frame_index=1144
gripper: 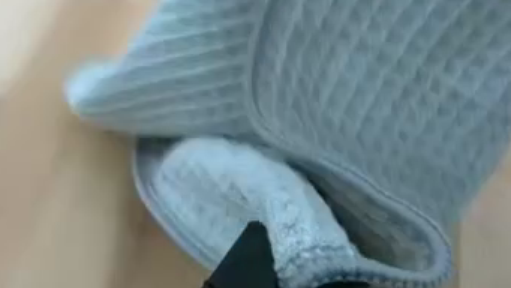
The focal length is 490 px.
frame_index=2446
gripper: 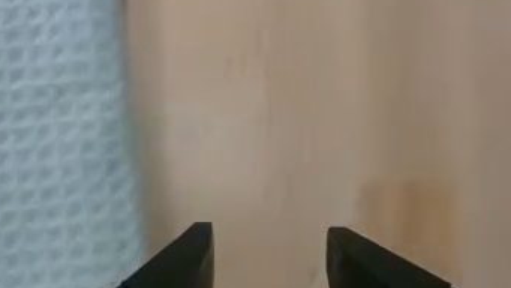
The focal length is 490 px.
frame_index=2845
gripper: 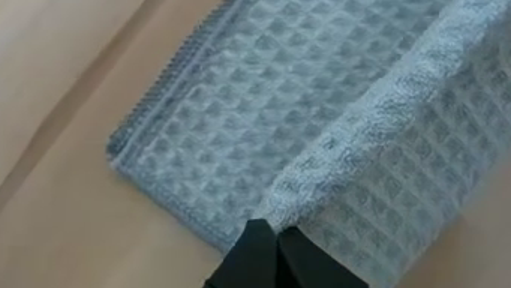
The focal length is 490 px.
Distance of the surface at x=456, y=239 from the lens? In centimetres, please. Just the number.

15.9

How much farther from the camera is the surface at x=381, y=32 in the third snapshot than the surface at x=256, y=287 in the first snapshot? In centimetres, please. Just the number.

8.8

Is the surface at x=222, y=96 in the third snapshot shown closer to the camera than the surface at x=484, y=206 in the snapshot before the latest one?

yes

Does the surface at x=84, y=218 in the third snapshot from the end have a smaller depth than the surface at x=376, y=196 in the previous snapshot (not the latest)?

no

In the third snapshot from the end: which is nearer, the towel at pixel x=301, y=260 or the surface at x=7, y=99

towel at pixel x=301, y=260

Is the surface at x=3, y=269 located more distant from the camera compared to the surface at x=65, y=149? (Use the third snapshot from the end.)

no

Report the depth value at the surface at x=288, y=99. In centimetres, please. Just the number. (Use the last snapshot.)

16.1

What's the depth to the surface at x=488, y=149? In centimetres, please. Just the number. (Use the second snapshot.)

21.0

